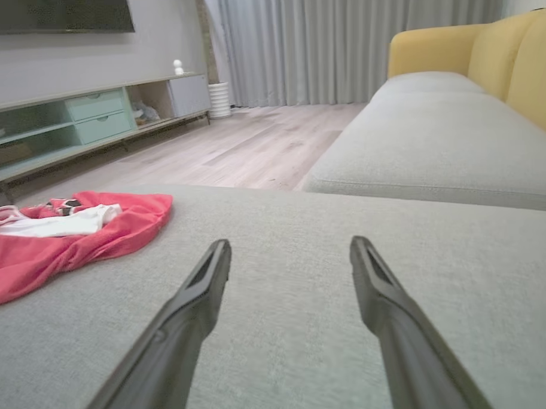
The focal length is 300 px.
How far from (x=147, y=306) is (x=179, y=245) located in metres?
0.094

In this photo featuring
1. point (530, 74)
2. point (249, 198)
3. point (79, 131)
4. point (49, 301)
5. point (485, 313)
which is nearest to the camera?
point (485, 313)

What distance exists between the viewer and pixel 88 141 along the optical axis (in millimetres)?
2075

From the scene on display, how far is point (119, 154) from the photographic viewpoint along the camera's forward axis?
2.495 m

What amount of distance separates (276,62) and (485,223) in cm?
389.0

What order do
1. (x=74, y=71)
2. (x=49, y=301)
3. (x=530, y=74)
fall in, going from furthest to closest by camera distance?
1. (x=74, y=71)
2. (x=530, y=74)
3. (x=49, y=301)

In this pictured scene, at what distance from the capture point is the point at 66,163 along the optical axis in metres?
2.394

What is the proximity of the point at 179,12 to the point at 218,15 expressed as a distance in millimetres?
779

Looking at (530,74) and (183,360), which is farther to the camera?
(530,74)

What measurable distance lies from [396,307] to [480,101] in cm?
126.7

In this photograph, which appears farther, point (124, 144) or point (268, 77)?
point (268, 77)

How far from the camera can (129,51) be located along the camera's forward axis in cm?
265.9

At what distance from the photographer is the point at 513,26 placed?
1.311 meters

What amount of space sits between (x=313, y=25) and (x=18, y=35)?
273.2 centimetres

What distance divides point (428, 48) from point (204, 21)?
2242mm

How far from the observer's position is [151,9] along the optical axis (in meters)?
2.814

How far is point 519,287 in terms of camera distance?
0.217 metres

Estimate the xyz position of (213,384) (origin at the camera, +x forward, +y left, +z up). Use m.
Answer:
(0.187, 0.039, -0.119)

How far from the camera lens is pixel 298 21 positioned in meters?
3.476

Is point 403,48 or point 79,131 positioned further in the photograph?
point 403,48

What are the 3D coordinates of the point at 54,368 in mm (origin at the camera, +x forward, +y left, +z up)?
(221, 169, -126)

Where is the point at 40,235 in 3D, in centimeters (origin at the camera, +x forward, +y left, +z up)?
(35.1, 27.3, -3.7)

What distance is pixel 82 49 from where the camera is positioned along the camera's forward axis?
231.3 cm
